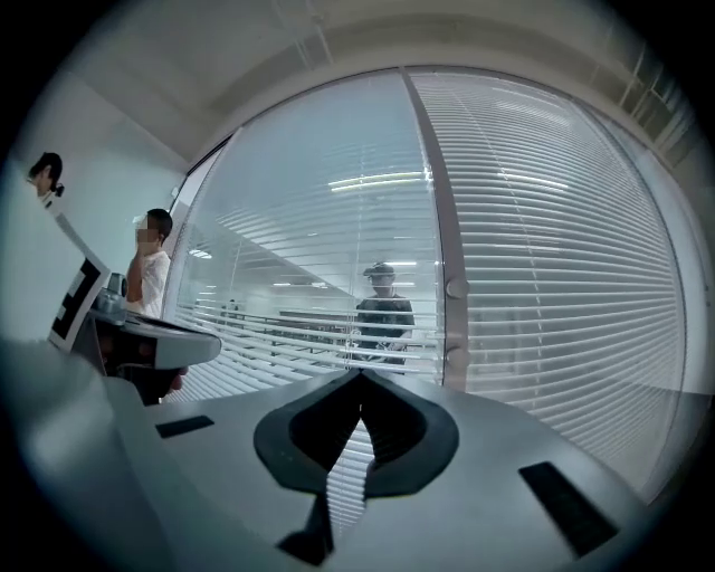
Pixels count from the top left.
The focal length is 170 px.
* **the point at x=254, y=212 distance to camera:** 425 mm
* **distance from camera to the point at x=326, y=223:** 344 mm
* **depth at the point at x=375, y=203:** 323 mm
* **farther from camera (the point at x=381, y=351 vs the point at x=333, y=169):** The point at x=333, y=169
